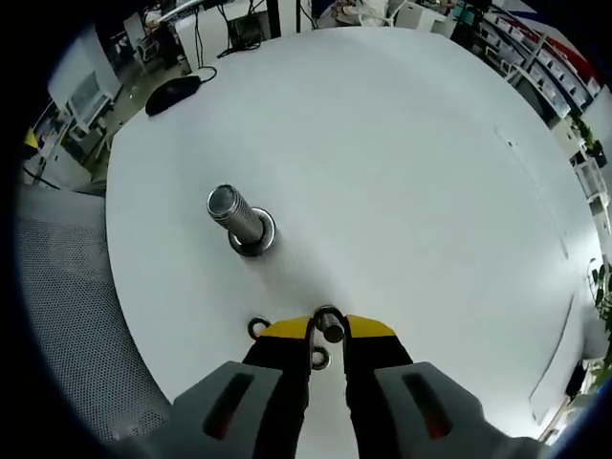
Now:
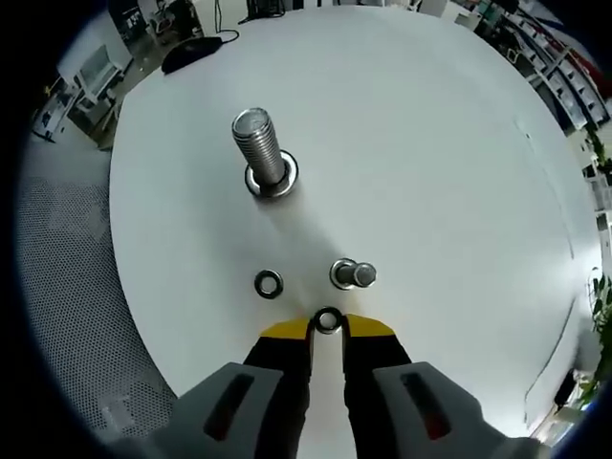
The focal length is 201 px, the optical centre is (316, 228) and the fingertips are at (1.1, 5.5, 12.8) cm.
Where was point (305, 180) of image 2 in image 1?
[285, 231]
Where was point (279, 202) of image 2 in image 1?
[262, 255]
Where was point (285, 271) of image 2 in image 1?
[273, 317]
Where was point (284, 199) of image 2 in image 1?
[266, 253]
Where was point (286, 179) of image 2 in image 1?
[265, 236]
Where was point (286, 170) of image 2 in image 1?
[264, 228]
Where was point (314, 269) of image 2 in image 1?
[301, 310]
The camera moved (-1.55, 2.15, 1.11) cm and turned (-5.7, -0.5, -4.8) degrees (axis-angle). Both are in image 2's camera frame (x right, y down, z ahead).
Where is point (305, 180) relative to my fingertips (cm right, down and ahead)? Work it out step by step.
Match in image 1: (285, 231)
Lens distortion: small
Corrected for the turn = (285, 231) rotated by (5.7, 0.5, 4.8) degrees = (287, 208)
Shift in y = 208 - 180 = 28 px
Pixels from centre = 208 - 228 = -20 px
Depth = (focal length · move down - pixels from centre · move ahead) / shift = (201 · 2.15 - (-20) · 1.11) / 28 = (432.15 - (-22.2)) / 28 = 454.35 / 28 = 16.2 cm
Right of the camera = (x - centre x) · depth / focal length = (305 - 316) · 16.2 / 201 = -0.9 cm
Down from the camera = (y - centre y) · depth / focal length = (180 - 228) · 16.2 / 201 = -3.9 cm
From the fingertips = (right, down, depth) - fingertips = (-0.9, -3.9, 16.2) - (1.1, 5.5, 12.8) = (-2.0, -9.4, 3.4) cm
Would closing now pinch that exact spot? no
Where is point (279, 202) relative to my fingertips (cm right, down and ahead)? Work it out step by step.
Match in image 1: (262, 255)
Lens distortion: small
Corrected for the turn = (262, 255) rotated by (5.7, 0.5, 4.8) degrees = (263, 230)
Shift in y = 230 - 202 = 28 px
Pixels from centre = 230 - 228 = 2 px
Depth = (focal length · move down - pixels from centre · move ahead) / shift = (201 · 2.15 - 2 · 1.11) / 28 = (432.15 - 2.22) / 28 = 429.93 / 28 = 15.4 cm
Right of the camera = (x - centre x) · depth / focal length = (279 - 316) · 15.4 / 201 = -2.8 cm
Down from the camera = (y - centre y) · depth / focal length = (202 - 228) · 15.4 / 201 = -2.0 cm
From the fingertips = (right, down, depth) - fingertips = (-2.8, -2.0, 15.4) - (1.1, 5.5, 12.8) = (-3.9, -7.5, 2.6) cm
Would closing now pinch that exact spot? no
